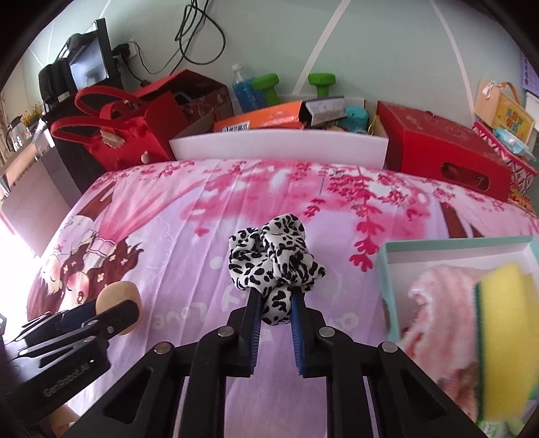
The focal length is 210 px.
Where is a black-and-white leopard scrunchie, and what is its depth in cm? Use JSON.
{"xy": [275, 259], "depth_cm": 11.4}
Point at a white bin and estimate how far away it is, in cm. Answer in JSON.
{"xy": [280, 145], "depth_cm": 30.7}
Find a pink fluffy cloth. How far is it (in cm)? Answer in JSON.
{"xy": [438, 303], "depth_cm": 8.2}
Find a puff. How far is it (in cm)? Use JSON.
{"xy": [116, 296], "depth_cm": 13.1}
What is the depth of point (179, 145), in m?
0.36
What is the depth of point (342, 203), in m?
0.22
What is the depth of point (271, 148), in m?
0.31
